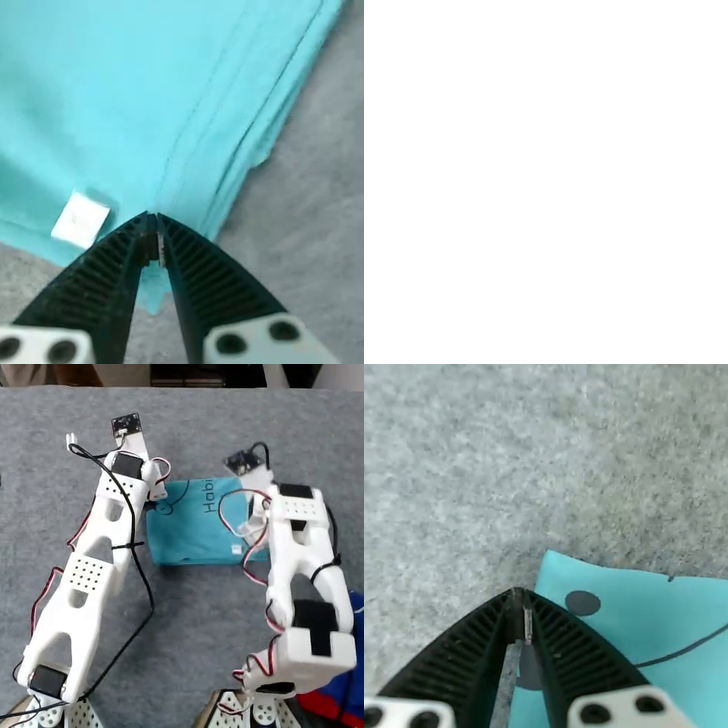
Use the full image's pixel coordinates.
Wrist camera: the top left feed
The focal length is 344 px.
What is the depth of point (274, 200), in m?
0.152
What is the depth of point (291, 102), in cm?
13.5
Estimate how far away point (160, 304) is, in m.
0.167
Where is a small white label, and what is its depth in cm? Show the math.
Position in the image: (80, 220)
Edges: (70, 241), (91, 200)
Apparent size = sqrt((91 - 70)^2 + (241 - 200)^2) = 46 px
Actual size ≈ 2.1 cm
Depth = focal length * actual size / apparent size = 344 * 2.1 / 46 = 15.7 cm
